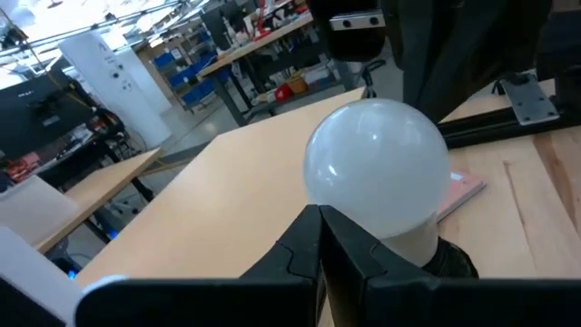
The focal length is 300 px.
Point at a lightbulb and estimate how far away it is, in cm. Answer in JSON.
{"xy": [376, 167], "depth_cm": 10.5}
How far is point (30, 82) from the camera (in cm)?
189.1
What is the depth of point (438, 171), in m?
0.106
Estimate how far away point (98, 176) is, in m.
1.582
